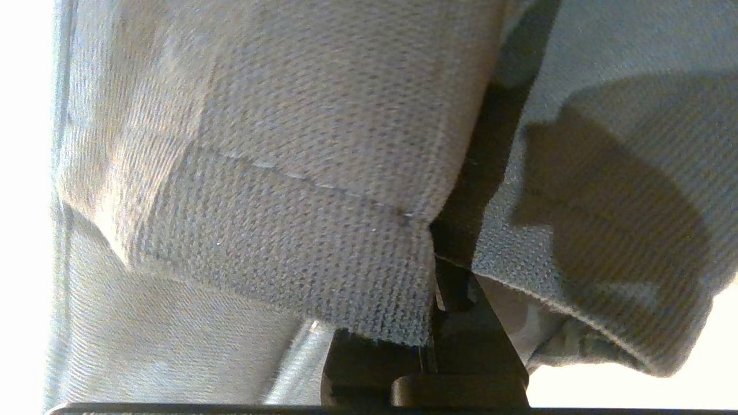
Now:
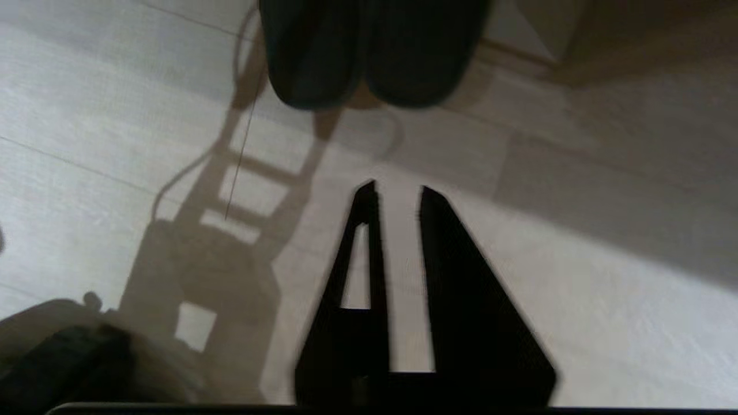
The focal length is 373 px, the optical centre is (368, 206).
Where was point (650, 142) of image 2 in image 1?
out of view
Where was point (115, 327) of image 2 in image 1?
out of view
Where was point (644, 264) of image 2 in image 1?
out of view
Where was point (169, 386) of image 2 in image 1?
out of view
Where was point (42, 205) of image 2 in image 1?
out of view
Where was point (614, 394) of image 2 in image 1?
out of view
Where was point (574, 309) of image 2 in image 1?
out of view
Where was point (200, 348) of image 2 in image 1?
out of view
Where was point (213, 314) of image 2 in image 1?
out of view
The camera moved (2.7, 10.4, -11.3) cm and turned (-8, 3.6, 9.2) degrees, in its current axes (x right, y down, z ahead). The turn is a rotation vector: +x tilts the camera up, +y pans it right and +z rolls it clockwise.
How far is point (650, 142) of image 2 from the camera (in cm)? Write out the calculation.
Same point in image 1: out of view, so can't triangulate
Depth ≈ 34.7 cm
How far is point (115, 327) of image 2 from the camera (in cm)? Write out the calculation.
Same point in image 1: out of view, so can't triangulate
Depth ≈ 47.9 cm
